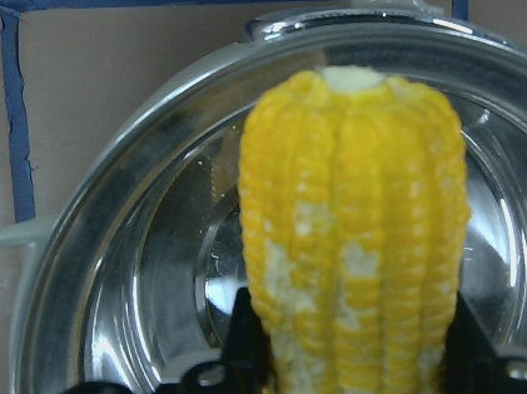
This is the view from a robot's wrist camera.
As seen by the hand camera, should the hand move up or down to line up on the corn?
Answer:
up
